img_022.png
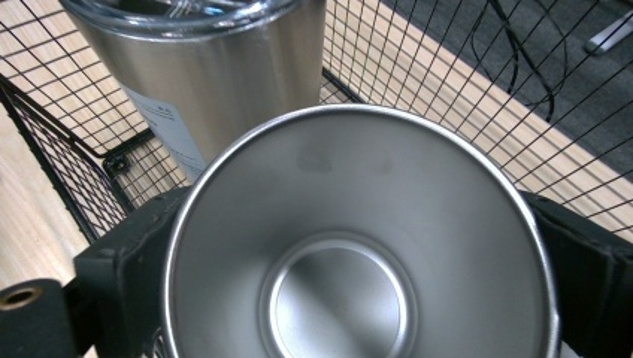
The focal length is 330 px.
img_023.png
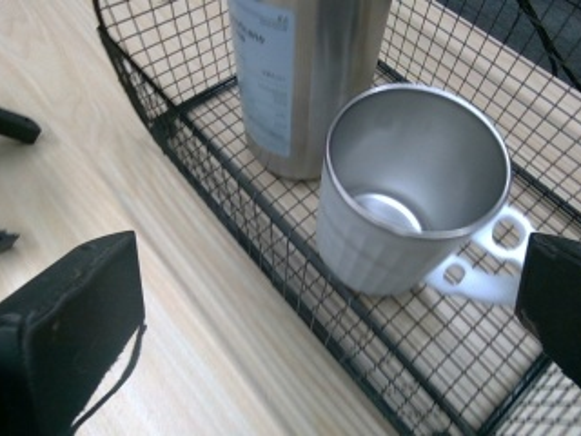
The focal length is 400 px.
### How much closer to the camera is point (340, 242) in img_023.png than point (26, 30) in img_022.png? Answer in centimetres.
11.3 centimeters

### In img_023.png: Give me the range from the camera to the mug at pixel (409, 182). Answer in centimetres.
Roughly 25.6 centimeters

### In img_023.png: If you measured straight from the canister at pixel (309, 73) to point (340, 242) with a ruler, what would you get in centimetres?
Roughly 8.8 centimeters

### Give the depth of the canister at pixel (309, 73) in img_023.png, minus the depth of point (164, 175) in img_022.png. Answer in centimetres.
-5.2 centimeters

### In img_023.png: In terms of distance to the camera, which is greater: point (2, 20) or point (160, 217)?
Point (2, 20)

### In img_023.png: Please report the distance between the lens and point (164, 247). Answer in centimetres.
Roughly 28.0 centimeters

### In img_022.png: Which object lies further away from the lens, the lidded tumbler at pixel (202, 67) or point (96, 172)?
Point (96, 172)

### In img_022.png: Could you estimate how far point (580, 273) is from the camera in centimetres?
Roughly 6.4 centimeters

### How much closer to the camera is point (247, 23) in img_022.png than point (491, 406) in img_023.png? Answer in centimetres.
14.3 centimeters

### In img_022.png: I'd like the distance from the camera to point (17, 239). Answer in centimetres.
Roughly 23.2 centimeters

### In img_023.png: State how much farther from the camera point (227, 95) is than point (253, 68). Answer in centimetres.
Roughly 13.3 centimeters

